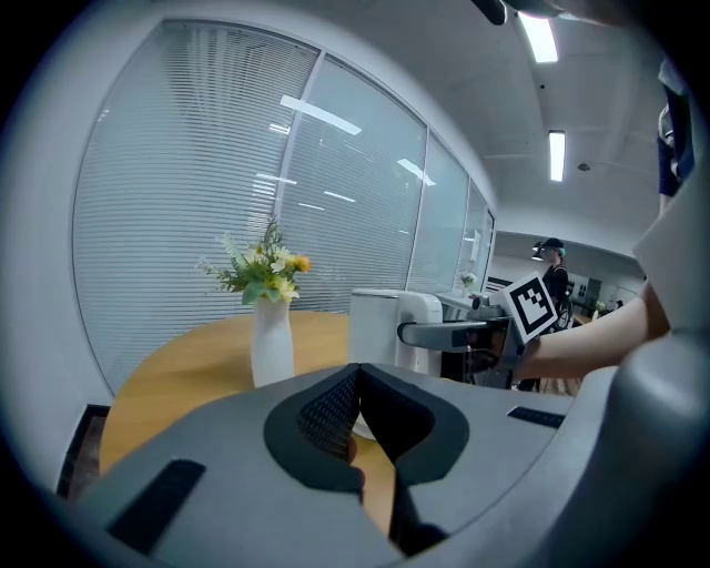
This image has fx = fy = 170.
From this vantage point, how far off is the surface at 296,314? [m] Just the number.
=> 0.754
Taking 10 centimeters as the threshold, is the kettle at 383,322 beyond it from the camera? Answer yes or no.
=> Yes.
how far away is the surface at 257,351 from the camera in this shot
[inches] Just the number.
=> 10.7
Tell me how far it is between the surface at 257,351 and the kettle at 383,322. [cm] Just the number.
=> 23.5
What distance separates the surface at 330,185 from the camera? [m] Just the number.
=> 0.833
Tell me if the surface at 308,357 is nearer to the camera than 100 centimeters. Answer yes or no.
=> Yes.
